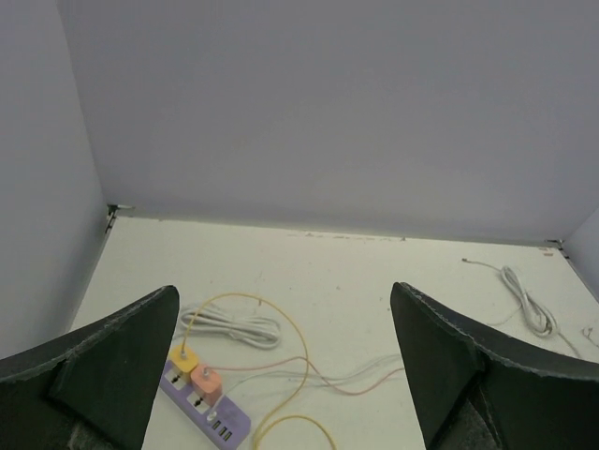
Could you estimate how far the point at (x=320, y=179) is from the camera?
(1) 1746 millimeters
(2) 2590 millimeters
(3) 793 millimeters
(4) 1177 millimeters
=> 3
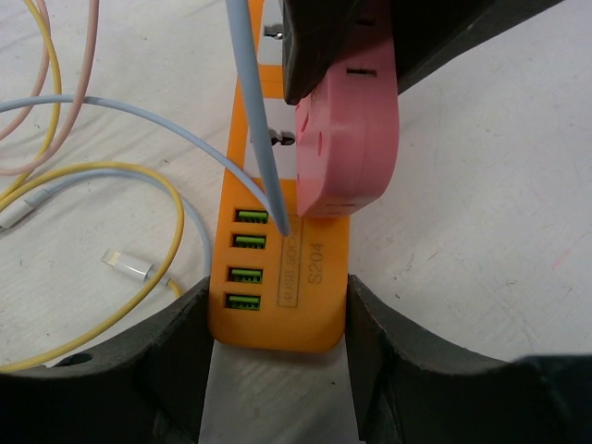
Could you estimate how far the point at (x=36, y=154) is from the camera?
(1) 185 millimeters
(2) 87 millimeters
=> 1
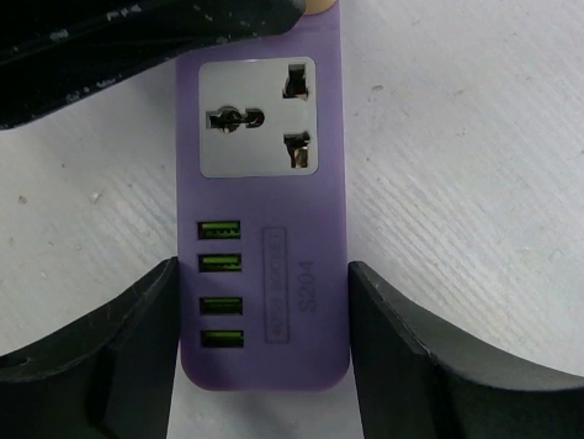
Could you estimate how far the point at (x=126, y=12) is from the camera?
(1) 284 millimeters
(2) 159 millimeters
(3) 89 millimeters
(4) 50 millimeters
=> 3
